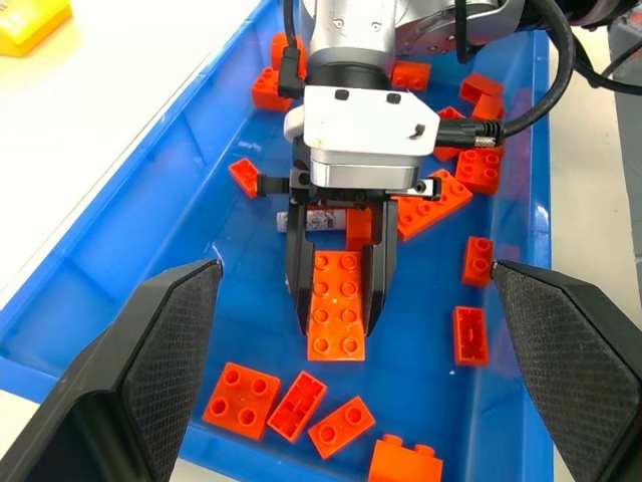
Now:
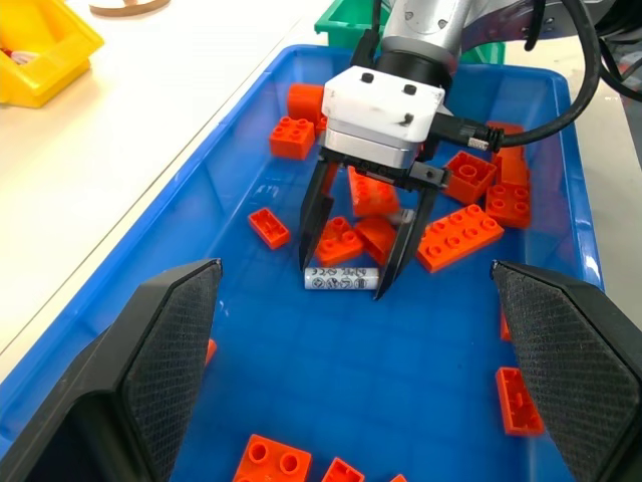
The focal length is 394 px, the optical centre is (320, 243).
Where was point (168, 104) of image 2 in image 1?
[152, 54]
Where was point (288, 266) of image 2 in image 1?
[266, 216]
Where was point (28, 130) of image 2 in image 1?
[13, 79]
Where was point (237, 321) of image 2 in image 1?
hidden
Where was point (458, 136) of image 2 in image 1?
moved
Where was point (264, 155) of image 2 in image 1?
[246, 106]
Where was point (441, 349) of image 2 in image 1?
[405, 291]
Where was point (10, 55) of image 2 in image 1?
out of view
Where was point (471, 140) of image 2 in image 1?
moved
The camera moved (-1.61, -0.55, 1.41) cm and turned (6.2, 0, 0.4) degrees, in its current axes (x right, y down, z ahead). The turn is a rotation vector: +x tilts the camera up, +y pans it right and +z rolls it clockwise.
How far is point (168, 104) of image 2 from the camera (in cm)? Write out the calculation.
In image 1: (152, 54)
Lens distortion: small
Without the rotation = (152, 54) rotated by (-6.2, 0, -0.4) degrees = (158, 105)
Disparity in x = 158 - 168 = -10 px
Pixels from centre = 158 - 320 = -162 px
Depth = (focal length * move right - pixels from centre * move ahead) / disparity = (394 * (-1.61) - (-162) * 1.41) / (-10) = (-634.34 - (-228.42)) / (-10) = -405.92 / (-10) = 40.6 cm
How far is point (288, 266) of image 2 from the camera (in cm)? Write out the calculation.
In image 1: (266, 216)
Lens distortion: small
Without the rotation = (266, 216) rotated by (-6.2, 0, -0.4) degrees = (266, 259)
Disparity in x = 266 - 288 = -22 px
Pixels from centre = 266 - 320 = -54 px
Depth = (focal length * move right - pixels from centre * move ahead) / disparity = (394 * (-1.61) - (-54) * 1.41) / (-22) = (-634.34 - (-76.14)) / (-22) = -558.2 / (-22) = 25.4 cm
